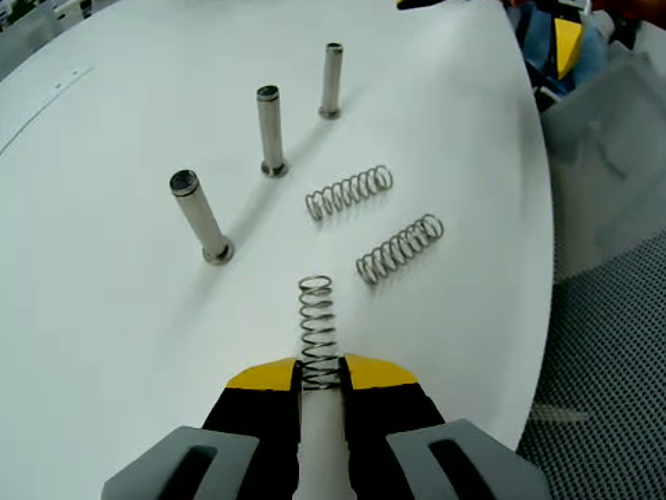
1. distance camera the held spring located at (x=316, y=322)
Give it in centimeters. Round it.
Its depth is about 14 cm.
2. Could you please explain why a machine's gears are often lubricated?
Lubrication reduces friction and wear between the gear teeth and helps carry away heat.
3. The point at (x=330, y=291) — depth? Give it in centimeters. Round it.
Looks like 14 cm.
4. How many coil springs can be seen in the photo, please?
There are three coil springs.
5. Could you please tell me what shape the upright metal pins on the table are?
They are slim cylinders, each with a wider round flange at the base.
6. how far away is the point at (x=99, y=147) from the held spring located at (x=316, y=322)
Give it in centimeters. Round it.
It comes to 23 cm.
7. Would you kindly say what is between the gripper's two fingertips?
The end of a spring.
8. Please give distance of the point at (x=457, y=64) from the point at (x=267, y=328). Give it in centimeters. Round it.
I get 36 cm.
